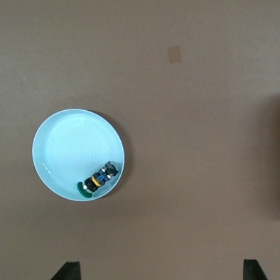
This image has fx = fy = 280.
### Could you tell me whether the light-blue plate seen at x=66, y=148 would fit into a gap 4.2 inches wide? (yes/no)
no

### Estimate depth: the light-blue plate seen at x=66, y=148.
About 55.5 centimeters from the camera.

